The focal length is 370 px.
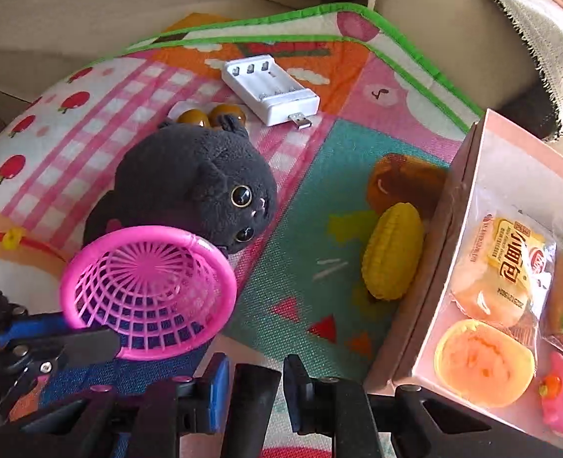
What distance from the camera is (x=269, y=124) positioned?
32.1 cm

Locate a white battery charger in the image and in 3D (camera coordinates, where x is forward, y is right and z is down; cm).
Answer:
(271, 88), at (34.3, -0.8, -13.7)

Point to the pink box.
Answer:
(454,217)

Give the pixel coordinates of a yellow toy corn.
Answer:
(392, 249)

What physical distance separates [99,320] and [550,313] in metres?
0.332

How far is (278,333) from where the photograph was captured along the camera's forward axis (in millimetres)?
225

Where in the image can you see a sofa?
(447,14)

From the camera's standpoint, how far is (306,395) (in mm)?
93

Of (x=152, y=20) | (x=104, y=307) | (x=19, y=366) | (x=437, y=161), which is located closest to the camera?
(x=19, y=366)

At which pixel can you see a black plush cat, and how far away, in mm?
(194,183), 203 mm

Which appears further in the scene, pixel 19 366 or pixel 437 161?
pixel 437 161

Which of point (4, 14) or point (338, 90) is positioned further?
point (4, 14)

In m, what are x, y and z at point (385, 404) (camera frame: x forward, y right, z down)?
(0.086, 0.028, 0.045)

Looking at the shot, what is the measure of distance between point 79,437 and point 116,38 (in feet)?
2.187

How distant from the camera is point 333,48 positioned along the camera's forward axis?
0.399m

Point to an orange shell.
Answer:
(482,362)

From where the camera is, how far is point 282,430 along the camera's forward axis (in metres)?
0.192

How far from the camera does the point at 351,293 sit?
245 mm

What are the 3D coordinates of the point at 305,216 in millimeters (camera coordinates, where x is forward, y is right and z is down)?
(273, 18, -10)

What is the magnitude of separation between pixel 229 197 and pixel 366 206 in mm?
123

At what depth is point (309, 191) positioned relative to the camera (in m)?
0.286

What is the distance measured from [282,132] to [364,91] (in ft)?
0.364

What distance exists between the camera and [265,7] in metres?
0.531
